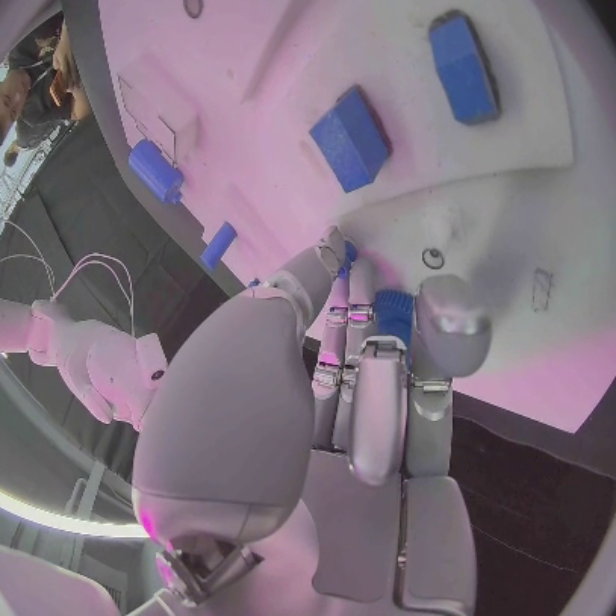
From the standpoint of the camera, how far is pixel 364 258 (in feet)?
0.392

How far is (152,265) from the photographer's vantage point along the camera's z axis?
36.24 inches

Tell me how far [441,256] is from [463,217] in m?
0.017

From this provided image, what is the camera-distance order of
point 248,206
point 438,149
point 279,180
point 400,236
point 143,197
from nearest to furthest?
1. point 438,149
2. point 400,236
3. point 279,180
4. point 248,206
5. point 143,197

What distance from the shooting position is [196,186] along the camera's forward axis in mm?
188

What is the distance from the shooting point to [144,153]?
15.1 cm

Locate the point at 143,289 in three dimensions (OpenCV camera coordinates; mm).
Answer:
(-886, -98, 897)

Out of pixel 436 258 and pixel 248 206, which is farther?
pixel 248 206

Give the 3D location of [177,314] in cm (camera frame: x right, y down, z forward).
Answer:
(-73.0, 1.6, 101.9)

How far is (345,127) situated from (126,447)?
170.0 centimetres

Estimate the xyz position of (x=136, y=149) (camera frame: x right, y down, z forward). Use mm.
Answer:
(-174, -139, 147)

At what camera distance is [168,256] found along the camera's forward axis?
96.8 cm

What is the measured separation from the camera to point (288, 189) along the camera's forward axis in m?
0.115

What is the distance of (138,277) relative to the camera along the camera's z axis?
880mm

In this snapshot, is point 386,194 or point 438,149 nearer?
point 438,149

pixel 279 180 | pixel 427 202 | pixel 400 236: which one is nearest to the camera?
pixel 427 202

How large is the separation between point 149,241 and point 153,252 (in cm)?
5.6

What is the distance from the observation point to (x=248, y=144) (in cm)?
10.4

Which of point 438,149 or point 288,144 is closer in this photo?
point 438,149

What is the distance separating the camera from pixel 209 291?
111.1cm

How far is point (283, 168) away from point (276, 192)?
0.021 m

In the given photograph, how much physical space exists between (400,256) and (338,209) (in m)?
0.037
